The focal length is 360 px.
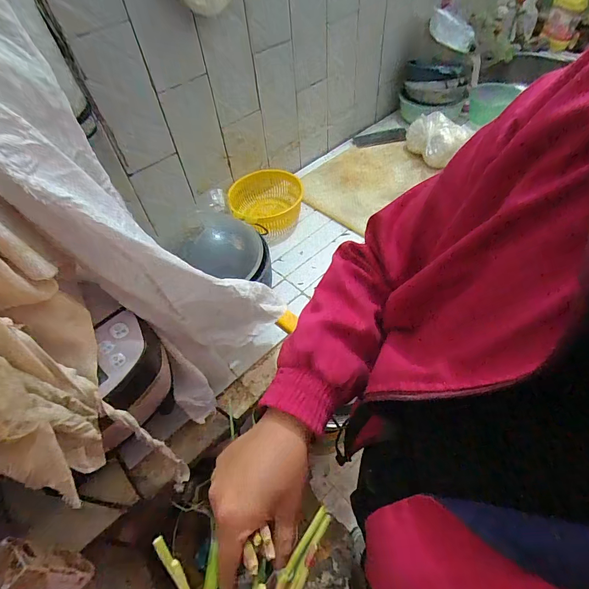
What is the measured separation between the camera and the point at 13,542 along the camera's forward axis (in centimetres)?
42.7

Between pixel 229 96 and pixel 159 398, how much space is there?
687 mm

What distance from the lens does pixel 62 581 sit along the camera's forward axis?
471mm

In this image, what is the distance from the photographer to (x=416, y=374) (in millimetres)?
263

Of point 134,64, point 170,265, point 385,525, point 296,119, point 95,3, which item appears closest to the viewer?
point 385,525

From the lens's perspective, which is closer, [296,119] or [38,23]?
[38,23]

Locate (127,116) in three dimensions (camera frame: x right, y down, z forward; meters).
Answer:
(-0.327, -0.348, 0.700)

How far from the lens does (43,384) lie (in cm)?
34.9

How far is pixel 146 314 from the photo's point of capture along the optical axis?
1.570 ft

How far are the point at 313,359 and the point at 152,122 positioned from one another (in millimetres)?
663

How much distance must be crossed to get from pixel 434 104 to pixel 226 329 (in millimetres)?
1041

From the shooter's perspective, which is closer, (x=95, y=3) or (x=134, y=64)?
(x=95, y=3)

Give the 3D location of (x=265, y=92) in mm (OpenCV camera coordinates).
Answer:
(-73, -509, 900)

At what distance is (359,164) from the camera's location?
1.109m

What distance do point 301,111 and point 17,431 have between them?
3.211ft

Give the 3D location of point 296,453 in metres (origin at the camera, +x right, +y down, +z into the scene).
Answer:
(0.002, 0.131, 0.296)

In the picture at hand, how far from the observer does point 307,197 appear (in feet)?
3.306

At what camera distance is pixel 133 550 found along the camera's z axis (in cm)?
87.4

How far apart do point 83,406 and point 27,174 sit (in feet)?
0.776

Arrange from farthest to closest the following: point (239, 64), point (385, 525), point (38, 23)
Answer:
point (239, 64)
point (38, 23)
point (385, 525)

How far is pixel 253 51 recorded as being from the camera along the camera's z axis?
788 mm

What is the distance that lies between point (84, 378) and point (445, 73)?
125.8 centimetres

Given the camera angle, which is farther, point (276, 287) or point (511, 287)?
point (276, 287)
